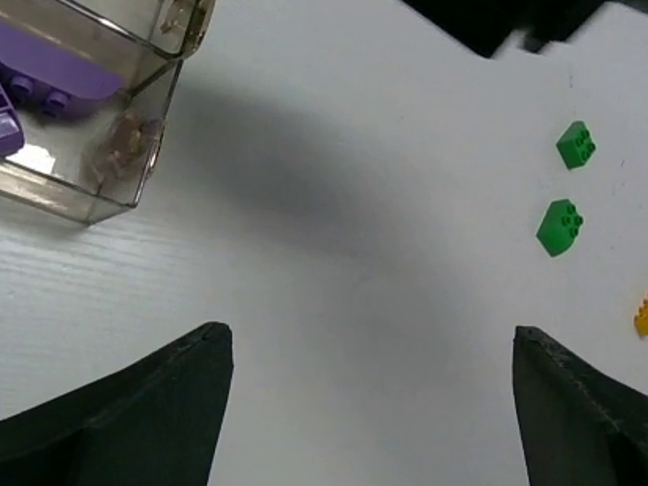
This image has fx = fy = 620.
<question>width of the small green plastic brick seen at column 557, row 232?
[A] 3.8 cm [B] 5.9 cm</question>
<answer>[A]</answer>
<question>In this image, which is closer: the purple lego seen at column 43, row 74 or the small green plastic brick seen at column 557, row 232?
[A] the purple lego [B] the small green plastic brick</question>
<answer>[A]</answer>
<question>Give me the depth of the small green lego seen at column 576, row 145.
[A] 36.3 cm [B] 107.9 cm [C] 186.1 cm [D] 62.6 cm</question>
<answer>[D]</answer>
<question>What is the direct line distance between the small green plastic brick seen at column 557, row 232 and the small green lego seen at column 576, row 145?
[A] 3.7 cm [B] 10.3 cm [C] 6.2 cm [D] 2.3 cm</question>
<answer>[B]</answer>
